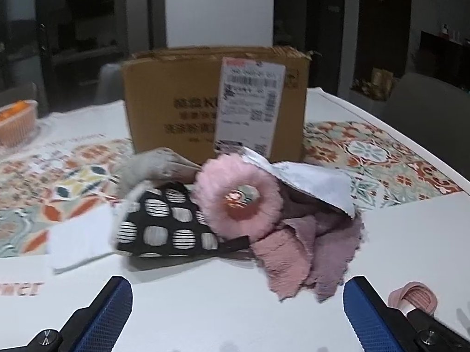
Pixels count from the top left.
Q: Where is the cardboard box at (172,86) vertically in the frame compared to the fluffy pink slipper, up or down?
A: up
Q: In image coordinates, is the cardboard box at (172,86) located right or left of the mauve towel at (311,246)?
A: left
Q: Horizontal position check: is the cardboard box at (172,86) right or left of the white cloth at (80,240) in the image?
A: right
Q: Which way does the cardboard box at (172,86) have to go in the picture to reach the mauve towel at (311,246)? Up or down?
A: down
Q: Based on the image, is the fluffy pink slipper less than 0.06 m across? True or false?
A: False
